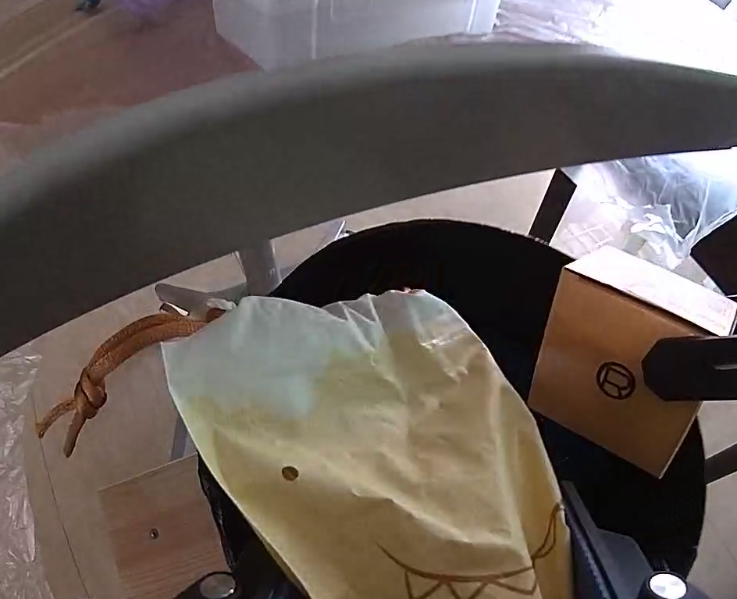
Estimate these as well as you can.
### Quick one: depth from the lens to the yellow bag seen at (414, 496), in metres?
0.071 metres

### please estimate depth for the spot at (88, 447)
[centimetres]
81.3 centimetres

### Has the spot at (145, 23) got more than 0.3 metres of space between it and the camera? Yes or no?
no

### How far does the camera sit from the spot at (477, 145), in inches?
4.0 inches

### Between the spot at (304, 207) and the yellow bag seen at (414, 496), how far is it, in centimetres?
5.9 centimetres

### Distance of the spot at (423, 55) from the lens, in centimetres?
8.2 centimetres

